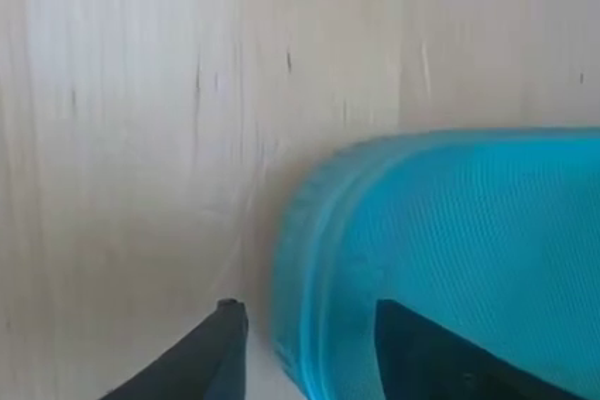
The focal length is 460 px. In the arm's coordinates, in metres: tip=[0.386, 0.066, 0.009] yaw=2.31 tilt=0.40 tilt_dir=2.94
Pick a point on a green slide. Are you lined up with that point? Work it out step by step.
Green slide: at (307, 358)
Going straight down, the gripper lands at: (313, 327)
Offset right in the image ~ -0.002 m
Offset up in the image ~ -0.008 m
Image right, in the arm's axes = (cos(yaw), sin(yaw)) = (cos(2.31), sin(2.31)) = (-0.674, 0.739)
Image up, in the arm's axes = (-sin(yaw), cos(yaw)) = (-0.739, -0.674)
Move = offset right * image right + offset up * image up = -0.002 * (-0.674, 0.739) + (-0.008) * (-0.739, -0.674) = (0.007, 0.004) m
New position = tip + move = (0.386, 0.066) + (0.007, 0.004) = (0.393, 0.070) m
Length of the move = sqrt(0.007**2 + 0.004**2) = 0.008 m
Lined up (within 0.02 m)? 0.008 < 0.02, so yes
